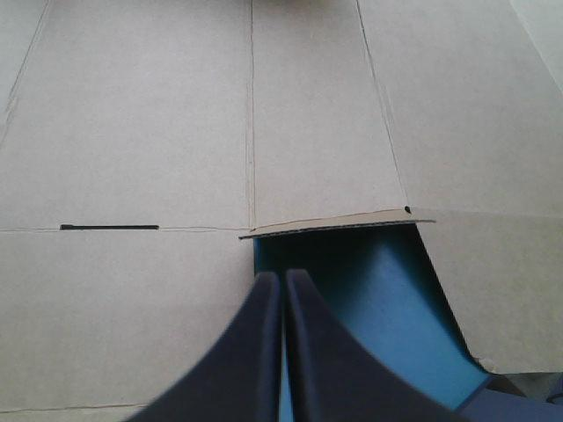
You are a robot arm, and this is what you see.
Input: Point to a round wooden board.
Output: This image doesn't seem to have a round wooden board in it.
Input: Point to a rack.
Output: This photo doesn't show any rack.
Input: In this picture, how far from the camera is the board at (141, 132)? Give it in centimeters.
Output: ~31.5 centimetres
